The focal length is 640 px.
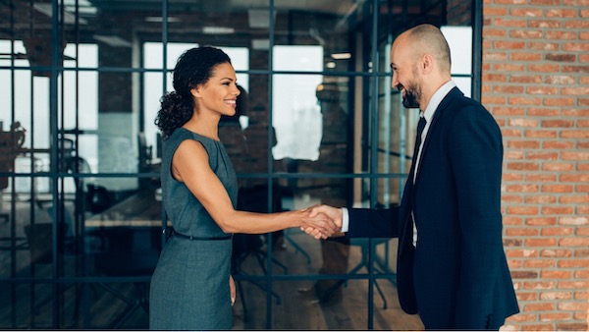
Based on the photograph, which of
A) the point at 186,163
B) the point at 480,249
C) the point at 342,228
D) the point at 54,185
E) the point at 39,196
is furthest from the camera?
the point at 39,196

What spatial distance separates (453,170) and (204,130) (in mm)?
944

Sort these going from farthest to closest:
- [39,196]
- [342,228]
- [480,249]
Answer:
[39,196], [342,228], [480,249]

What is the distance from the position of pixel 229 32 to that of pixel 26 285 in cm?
563

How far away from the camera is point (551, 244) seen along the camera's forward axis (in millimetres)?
3705

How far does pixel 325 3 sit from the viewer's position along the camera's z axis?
9.77 meters

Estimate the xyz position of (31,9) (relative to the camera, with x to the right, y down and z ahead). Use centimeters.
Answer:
(-385, -230, 933)

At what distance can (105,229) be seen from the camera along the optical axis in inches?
287

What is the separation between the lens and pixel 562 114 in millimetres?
3672

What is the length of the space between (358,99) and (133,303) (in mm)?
6206

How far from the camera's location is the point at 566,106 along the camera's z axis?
3.67m

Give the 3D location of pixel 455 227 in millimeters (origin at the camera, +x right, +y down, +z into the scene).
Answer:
(505, 193, 2002)

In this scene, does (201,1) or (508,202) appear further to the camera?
(201,1)

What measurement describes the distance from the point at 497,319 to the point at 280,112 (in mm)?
8829

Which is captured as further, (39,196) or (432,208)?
(39,196)

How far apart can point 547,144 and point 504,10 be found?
0.81 meters

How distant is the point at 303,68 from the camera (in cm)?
1049

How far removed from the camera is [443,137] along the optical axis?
1.98 m

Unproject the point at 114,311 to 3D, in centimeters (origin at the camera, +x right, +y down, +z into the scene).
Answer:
(-156, 127, 552)

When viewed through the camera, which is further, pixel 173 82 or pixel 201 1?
pixel 201 1

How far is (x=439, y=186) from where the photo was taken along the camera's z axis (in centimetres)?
200

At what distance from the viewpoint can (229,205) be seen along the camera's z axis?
228 cm

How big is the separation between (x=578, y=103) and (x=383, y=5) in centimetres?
569
